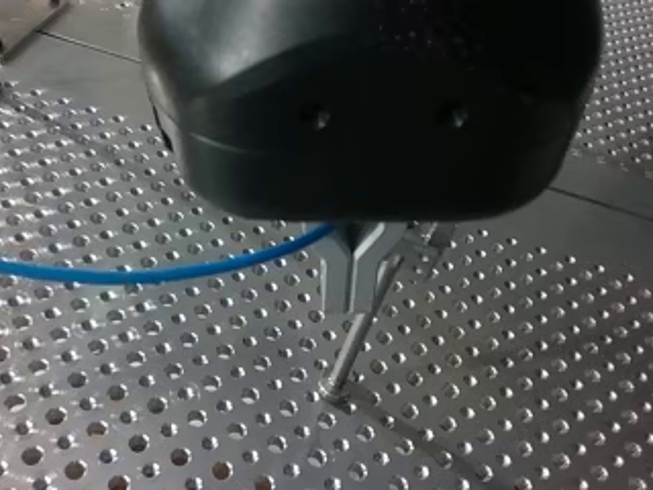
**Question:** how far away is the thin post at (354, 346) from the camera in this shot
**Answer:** ~28.8 centimetres

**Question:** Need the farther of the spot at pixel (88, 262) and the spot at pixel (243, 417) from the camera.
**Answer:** the spot at pixel (88, 262)

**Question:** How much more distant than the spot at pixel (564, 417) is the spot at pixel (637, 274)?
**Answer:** ~9.4 centimetres

